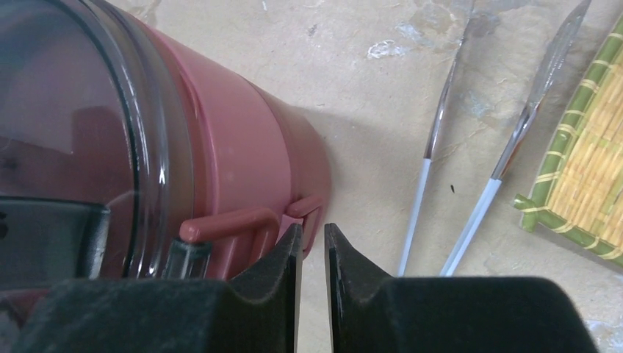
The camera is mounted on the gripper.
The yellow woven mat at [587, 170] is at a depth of 0.195 meters.
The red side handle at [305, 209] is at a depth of 0.169 meters.
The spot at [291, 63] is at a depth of 0.270 meters.
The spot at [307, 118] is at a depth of 0.266 meters.
